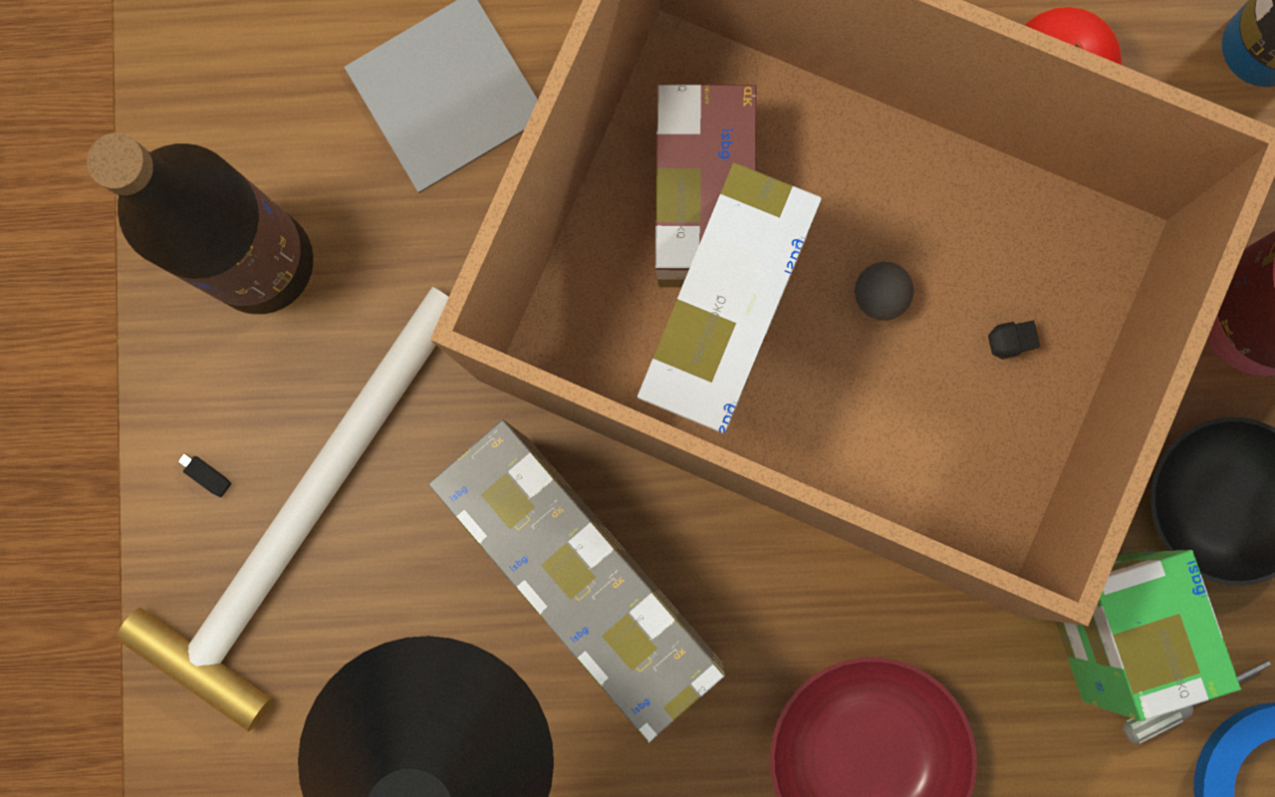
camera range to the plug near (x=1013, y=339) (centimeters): 117.0
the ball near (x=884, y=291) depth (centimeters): 115.6
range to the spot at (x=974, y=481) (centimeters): 118.0
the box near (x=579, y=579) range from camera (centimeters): 103.0
